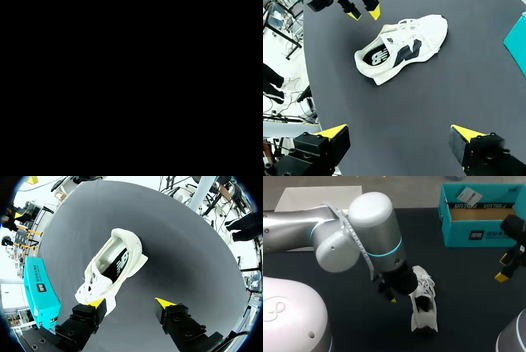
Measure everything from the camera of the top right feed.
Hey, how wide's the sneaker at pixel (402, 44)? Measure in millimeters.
Approx. 118 millimeters

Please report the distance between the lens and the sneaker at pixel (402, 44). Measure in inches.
Approx. 13.3 inches

